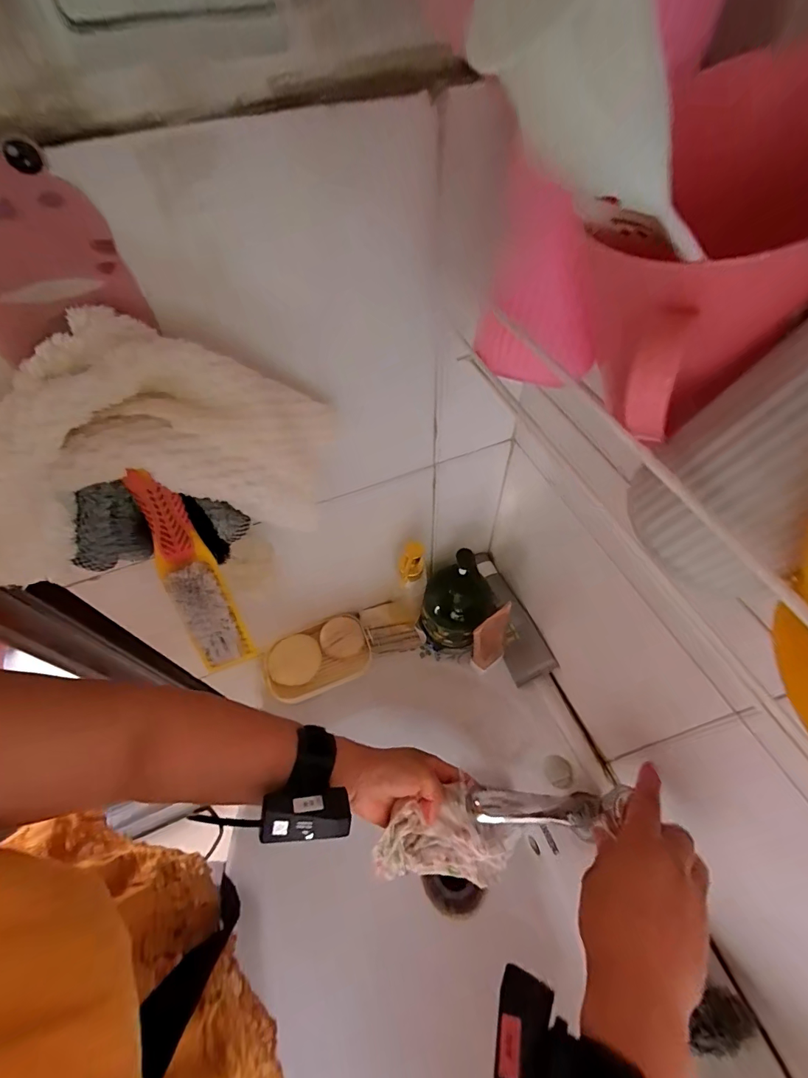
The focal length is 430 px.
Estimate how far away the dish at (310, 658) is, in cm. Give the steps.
Opposite edges: (264, 682), (367, 638)
Actual size across the view ≈ 14.3 cm
Size in the image = √((367 - 264)² + (682 - 638)²) = 112 px
Distance from the camera = focal length · actual size / size in the image = 430 · 14.3 / 112 = 54.9 cm
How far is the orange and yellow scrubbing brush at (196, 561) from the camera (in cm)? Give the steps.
Opposite edges: (141, 469), (232, 666)
Actual size across the view ≈ 13.4 cm
Size in the image = √((232 - 141)² + (666 - 469)²) = 217 px
Distance from the camera = focal length · actual size / size in the image = 430 · 13.4 / 217 = 26.6 cm
